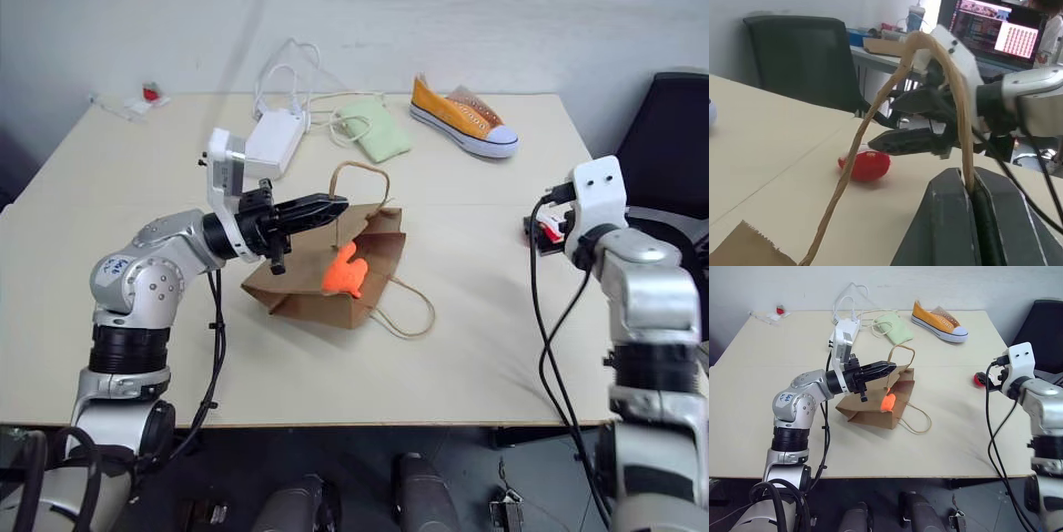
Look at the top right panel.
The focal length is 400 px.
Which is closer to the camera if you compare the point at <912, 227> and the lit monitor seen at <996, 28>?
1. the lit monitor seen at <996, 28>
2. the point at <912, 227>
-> 2.
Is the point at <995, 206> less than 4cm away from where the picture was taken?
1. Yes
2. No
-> 2.
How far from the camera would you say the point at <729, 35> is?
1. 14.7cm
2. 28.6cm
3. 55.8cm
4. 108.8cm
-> 4.
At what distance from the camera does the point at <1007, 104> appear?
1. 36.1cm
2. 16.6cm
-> 1.
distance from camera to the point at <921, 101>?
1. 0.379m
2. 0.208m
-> 1.
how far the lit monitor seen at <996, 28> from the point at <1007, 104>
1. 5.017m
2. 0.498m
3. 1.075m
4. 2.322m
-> 3.
